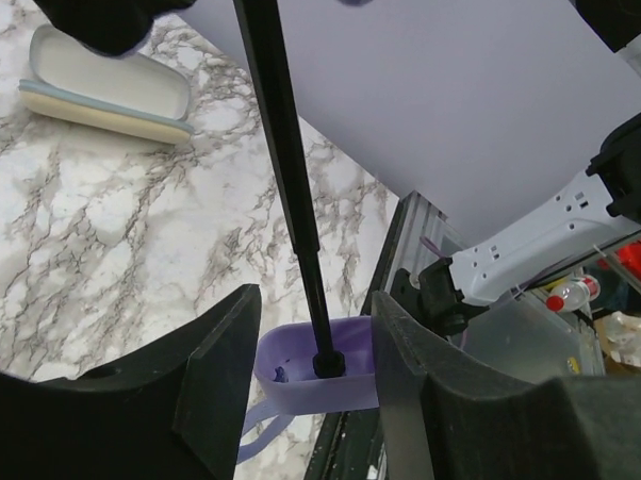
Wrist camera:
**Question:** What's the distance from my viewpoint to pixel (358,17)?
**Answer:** 65.7 cm

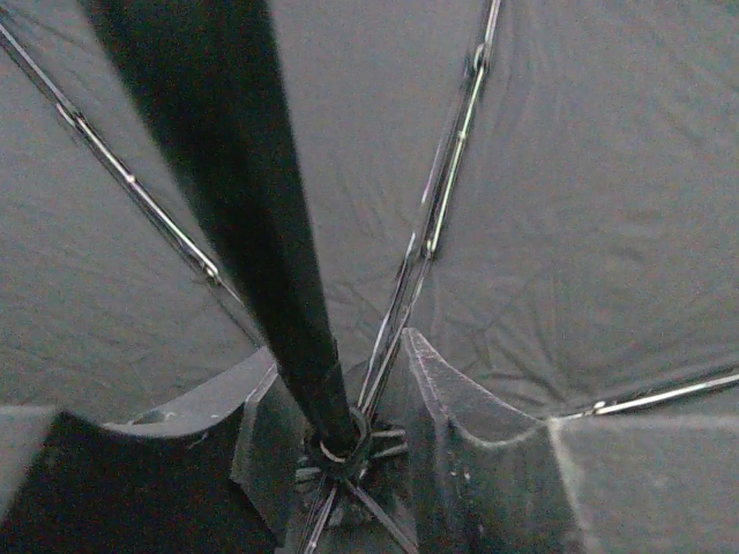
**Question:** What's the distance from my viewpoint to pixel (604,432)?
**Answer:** 3.2 cm

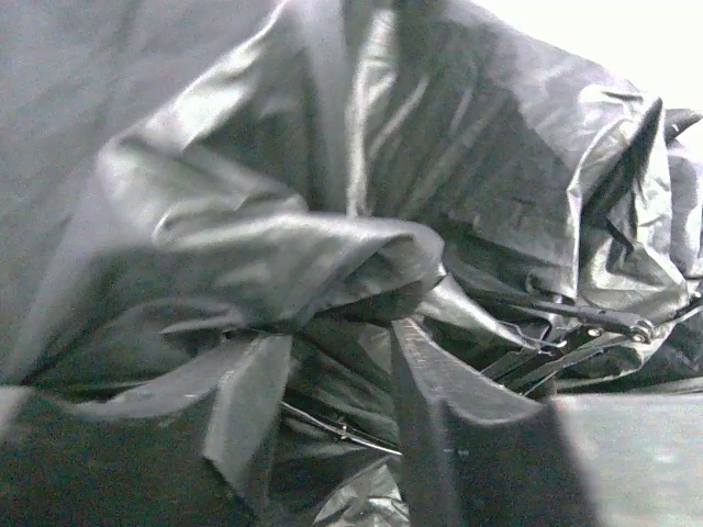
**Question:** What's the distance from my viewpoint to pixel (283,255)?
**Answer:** 10.7 cm

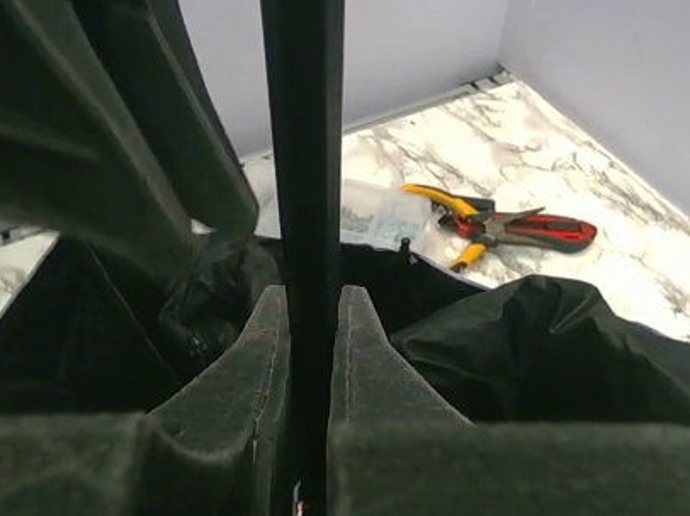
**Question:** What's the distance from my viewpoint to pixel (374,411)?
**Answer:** 8.1 cm

